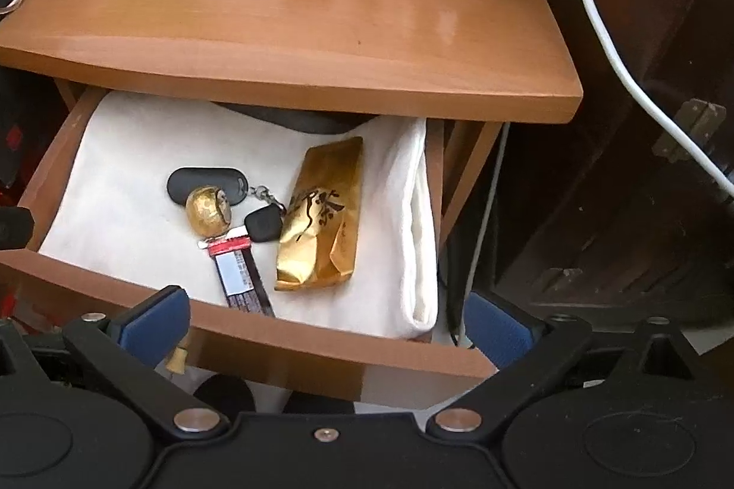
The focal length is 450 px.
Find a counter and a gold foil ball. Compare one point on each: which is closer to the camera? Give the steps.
Counter: pixel (279, 22), depth ≈ 29.0 cm
Gold foil ball: pixel (209, 210), depth ≈ 32.8 cm
Comparison: 29.0 < 32.8
Closer: counter
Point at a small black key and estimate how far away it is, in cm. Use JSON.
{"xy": [263, 225], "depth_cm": 35.7}
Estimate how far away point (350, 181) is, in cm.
35.2
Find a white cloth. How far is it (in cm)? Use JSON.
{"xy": [136, 183], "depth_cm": 35.7}
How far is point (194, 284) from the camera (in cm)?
32.2
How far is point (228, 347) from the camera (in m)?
0.22
